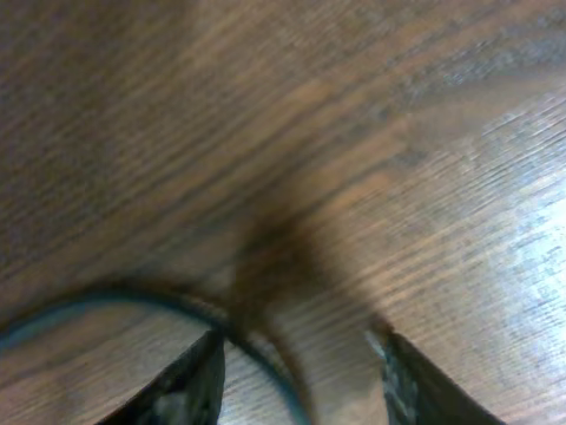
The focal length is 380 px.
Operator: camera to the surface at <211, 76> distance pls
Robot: Maybe 8.8cm.
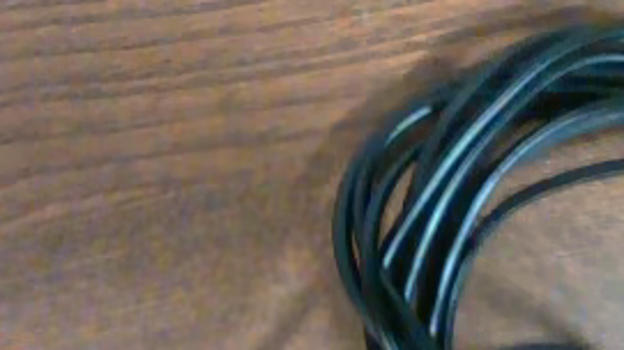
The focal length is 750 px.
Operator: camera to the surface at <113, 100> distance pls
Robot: Maybe 17.5cm.
